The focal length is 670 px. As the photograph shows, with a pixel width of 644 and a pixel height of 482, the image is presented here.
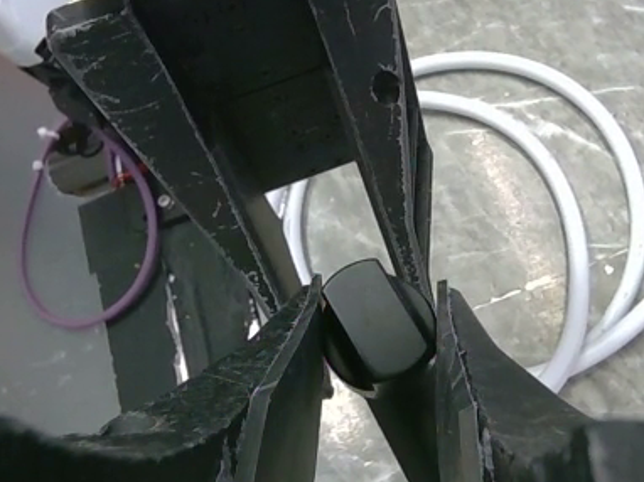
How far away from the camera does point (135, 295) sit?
0.540m

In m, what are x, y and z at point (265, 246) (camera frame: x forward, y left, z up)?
(0.191, 0.016, -0.002)

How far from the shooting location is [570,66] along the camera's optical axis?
51.7cm

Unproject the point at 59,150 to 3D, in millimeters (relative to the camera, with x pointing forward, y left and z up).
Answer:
(615, 230, 80)

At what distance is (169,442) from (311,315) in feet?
0.196

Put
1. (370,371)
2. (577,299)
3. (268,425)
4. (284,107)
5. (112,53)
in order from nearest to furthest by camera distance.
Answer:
(268,425), (370,371), (112,53), (284,107), (577,299)

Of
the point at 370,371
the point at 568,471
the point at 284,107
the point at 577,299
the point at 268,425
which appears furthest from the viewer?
the point at 577,299

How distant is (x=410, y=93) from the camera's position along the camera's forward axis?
0.191 meters

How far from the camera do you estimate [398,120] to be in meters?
0.177

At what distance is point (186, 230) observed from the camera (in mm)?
558

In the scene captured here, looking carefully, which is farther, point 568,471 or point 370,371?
point 370,371

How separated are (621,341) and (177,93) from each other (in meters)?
0.359

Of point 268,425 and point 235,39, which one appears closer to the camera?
point 268,425

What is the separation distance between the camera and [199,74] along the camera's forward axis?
0.613 ft

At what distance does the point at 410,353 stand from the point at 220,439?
0.210 ft

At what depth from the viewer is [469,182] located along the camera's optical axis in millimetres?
508

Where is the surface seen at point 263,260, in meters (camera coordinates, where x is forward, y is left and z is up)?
(0.190, 0.016, -0.005)

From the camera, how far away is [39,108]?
0.646m

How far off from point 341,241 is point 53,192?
0.266 m

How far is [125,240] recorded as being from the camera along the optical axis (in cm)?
56.7

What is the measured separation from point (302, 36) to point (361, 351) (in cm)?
9.8

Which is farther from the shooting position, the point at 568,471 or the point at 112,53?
the point at 112,53

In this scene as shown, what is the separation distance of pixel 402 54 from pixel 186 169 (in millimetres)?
65
